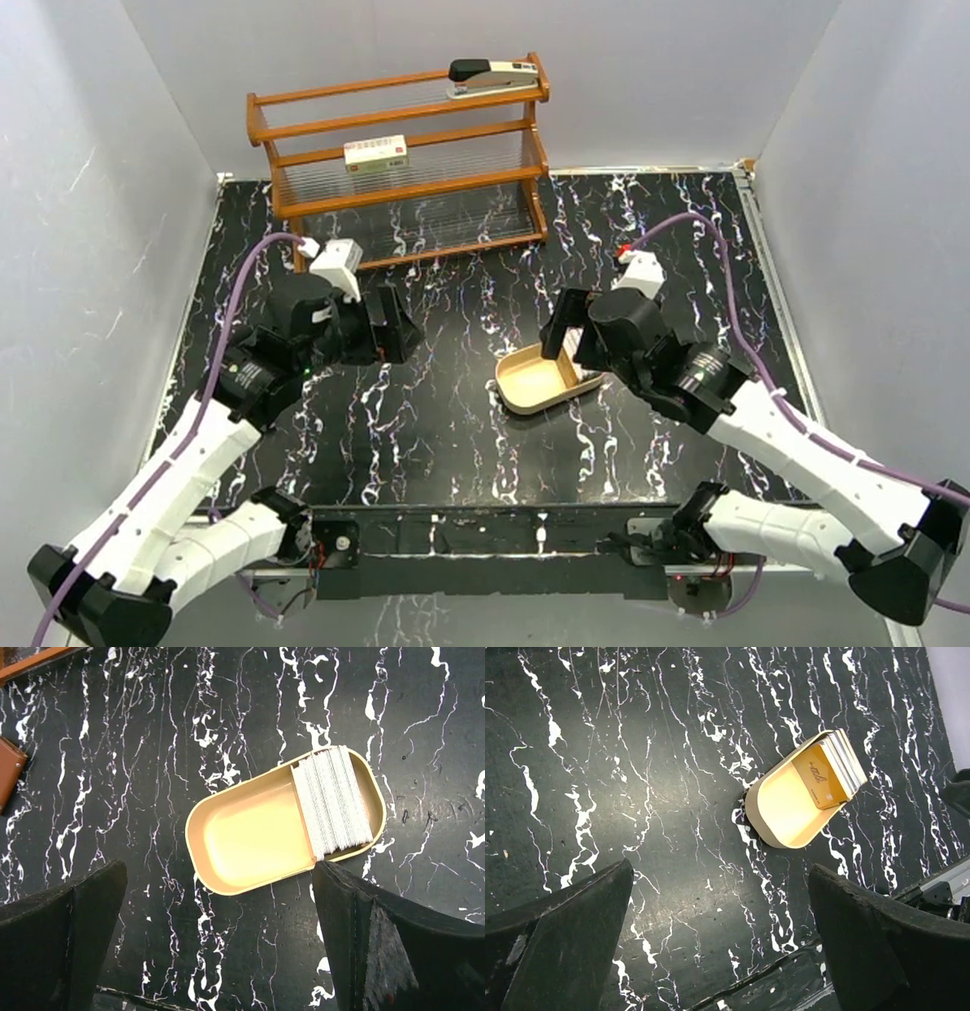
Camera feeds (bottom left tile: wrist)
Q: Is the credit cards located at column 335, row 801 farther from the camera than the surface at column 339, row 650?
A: no
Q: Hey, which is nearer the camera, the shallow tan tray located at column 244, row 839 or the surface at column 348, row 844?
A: the surface at column 348, row 844
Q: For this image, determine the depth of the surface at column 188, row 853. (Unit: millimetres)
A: ~376mm
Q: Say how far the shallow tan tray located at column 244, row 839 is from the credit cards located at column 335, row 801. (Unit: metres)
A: ~0.118m
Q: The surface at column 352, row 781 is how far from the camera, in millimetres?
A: ~267mm
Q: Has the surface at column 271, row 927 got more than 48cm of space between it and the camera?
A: no
